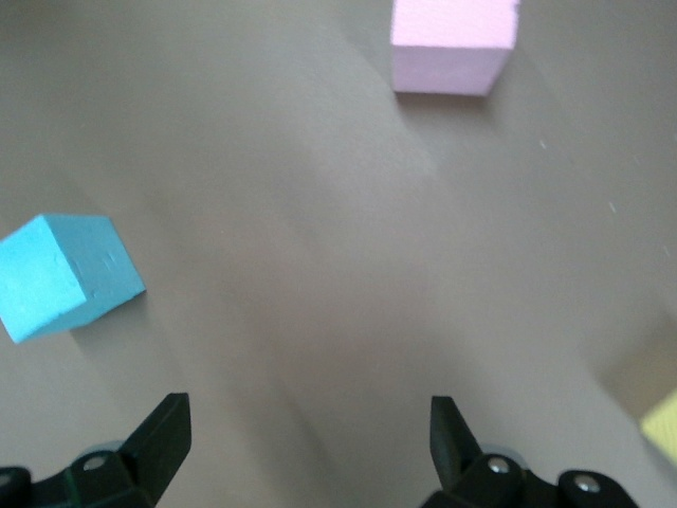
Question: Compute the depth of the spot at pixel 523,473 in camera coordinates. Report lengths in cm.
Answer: 10

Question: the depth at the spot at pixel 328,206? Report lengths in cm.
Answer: 28

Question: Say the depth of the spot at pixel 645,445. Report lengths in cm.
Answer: 25

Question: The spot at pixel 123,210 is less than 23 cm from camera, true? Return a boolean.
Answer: False

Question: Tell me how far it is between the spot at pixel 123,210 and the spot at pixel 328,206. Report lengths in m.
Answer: 0.16

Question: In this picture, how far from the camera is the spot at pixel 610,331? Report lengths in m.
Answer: 0.25

